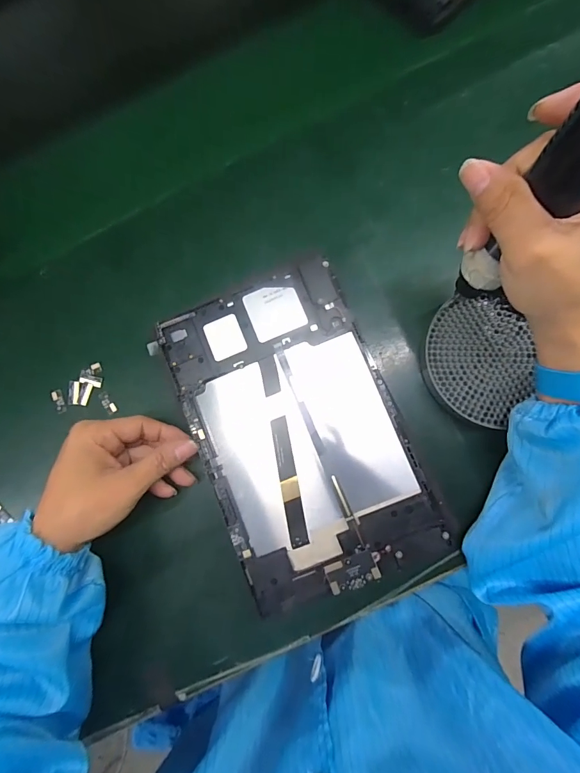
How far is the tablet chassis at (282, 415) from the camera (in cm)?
29.0
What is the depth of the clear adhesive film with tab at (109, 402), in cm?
32.8
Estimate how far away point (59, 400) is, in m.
0.329
